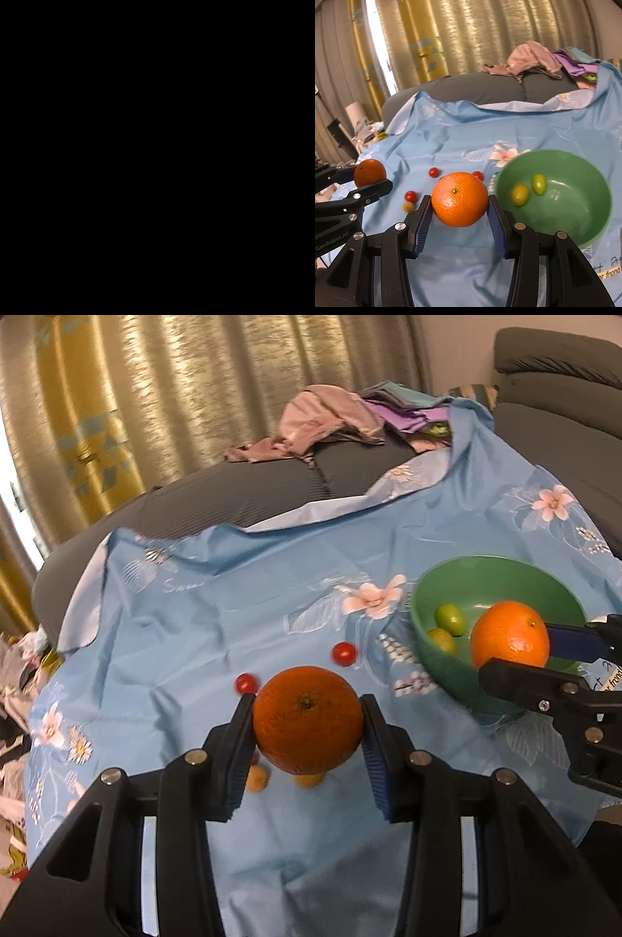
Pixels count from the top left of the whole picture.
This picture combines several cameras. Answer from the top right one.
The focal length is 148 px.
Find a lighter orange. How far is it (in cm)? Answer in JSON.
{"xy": [459, 199], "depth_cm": 9.6}
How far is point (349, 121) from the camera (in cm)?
119.6
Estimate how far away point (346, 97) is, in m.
1.03
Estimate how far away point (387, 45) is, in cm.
75.1
